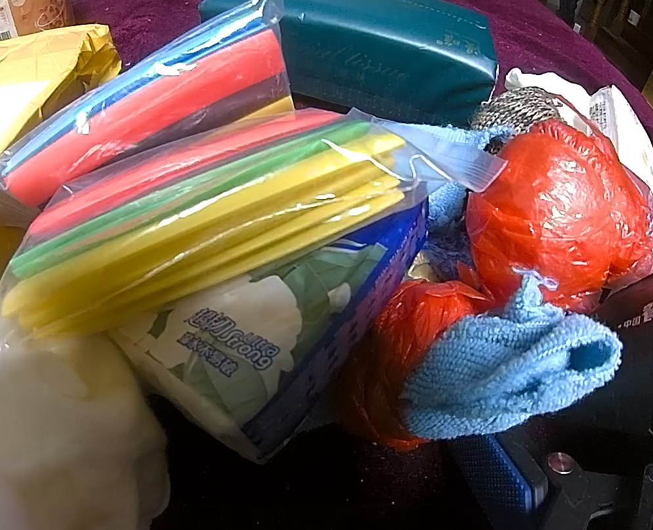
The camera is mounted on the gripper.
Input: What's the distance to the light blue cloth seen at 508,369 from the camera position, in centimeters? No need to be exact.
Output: 6 cm
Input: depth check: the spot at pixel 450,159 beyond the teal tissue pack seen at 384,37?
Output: no
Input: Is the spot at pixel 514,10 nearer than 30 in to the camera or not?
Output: yes
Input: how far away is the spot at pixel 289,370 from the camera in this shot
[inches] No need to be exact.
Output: 3 in
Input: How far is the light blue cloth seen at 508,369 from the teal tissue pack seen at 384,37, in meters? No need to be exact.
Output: 0.15 m
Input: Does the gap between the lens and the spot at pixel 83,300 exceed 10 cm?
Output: no
